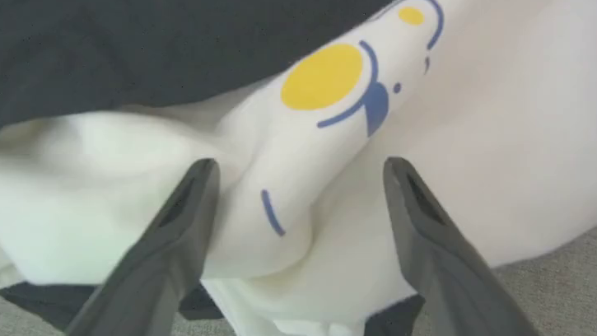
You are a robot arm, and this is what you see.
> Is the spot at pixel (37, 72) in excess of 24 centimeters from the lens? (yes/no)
no
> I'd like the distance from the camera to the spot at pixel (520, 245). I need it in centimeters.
13.3 centimeters
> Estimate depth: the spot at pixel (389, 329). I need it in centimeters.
16.4 centimeters
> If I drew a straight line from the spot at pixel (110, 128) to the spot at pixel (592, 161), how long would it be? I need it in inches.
6.2 inches
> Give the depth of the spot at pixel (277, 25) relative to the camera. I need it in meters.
0.139 meters
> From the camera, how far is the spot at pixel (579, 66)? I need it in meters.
0.128 meters
